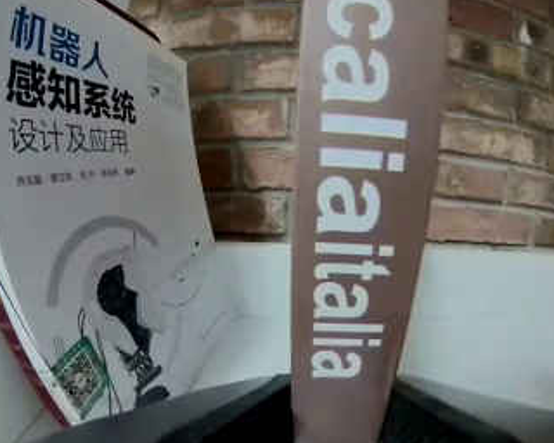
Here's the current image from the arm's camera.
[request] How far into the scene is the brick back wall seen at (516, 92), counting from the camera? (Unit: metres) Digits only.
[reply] 0.248
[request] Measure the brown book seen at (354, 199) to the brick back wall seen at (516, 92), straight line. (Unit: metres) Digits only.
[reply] 0.400
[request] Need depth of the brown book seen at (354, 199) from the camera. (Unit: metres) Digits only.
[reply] 0.052
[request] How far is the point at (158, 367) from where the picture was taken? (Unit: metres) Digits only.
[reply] 0.155
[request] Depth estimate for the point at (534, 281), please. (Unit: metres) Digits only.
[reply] 0.221
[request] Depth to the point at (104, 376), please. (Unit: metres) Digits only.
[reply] 0.114
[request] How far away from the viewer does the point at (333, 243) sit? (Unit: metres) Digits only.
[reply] 0.055
